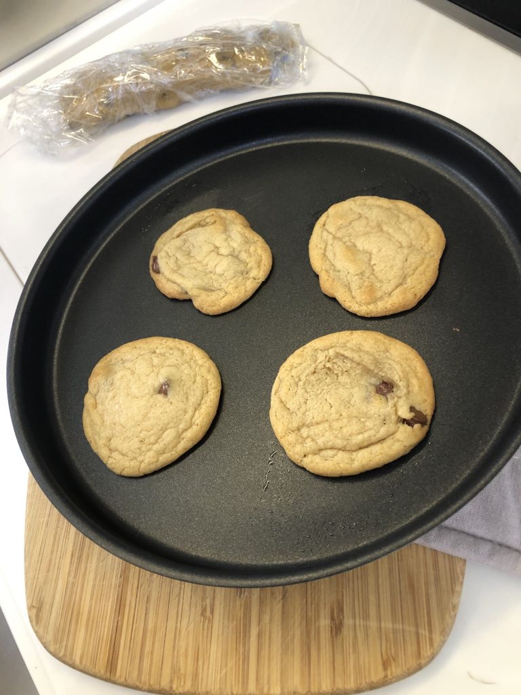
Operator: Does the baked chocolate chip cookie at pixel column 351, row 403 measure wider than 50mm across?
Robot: Yes.
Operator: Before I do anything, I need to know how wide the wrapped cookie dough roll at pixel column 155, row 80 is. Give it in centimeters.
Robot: 5.0
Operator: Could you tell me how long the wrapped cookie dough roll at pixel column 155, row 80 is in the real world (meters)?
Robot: 0.234
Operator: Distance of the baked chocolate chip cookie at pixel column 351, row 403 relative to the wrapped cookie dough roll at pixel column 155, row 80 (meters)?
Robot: 0.313
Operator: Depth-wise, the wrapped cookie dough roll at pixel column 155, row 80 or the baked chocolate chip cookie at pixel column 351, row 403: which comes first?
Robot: baked chocolate chip cookie
